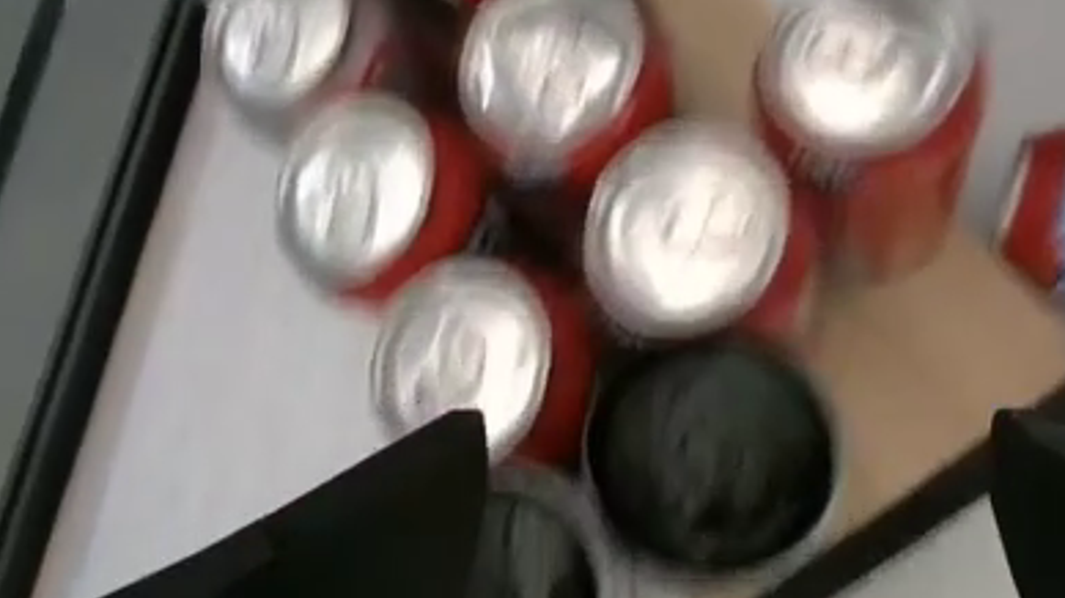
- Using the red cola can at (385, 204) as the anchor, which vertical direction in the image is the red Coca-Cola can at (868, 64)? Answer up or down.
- up
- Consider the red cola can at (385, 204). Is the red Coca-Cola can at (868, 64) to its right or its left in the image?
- right
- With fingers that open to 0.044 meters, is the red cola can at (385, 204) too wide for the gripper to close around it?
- yes
